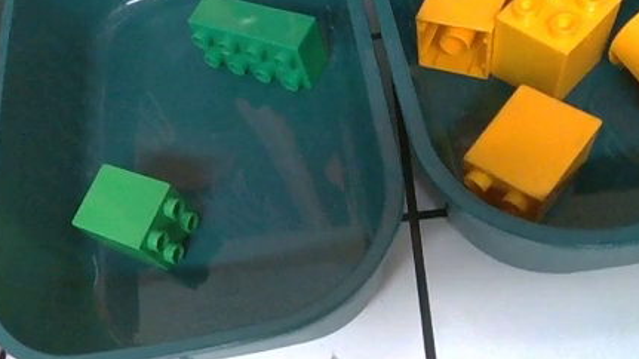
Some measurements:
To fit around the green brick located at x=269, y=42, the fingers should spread 3.4 cm.
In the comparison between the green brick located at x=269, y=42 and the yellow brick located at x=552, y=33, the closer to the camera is the yellow brick.
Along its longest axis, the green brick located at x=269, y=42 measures 7.0 cm.
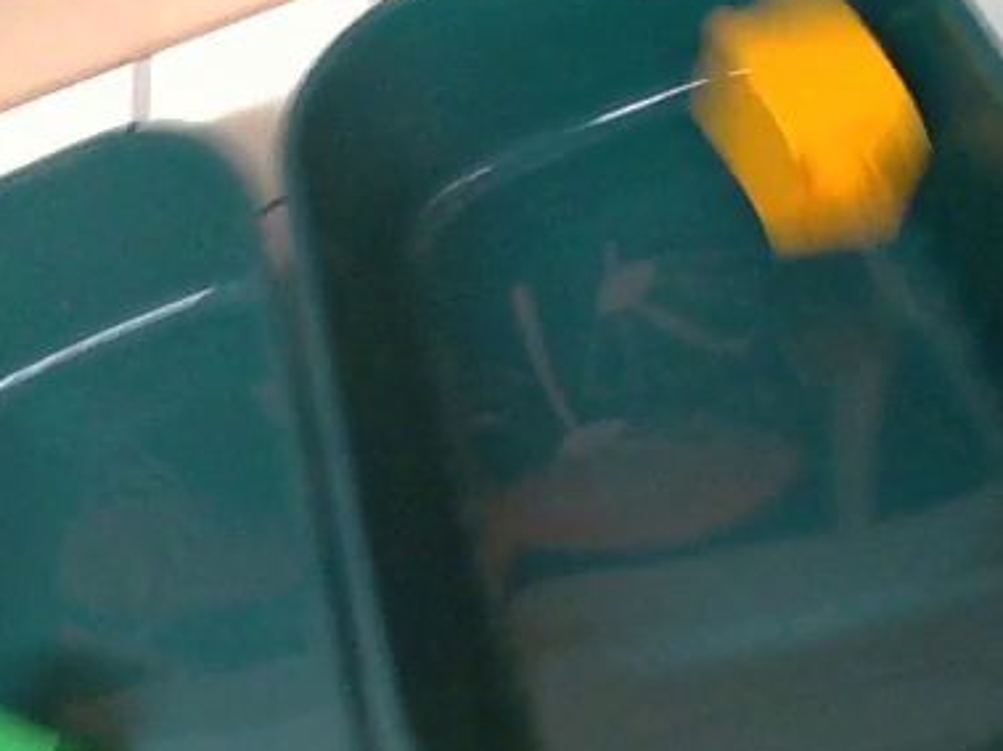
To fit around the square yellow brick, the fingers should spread 5.2 cm.
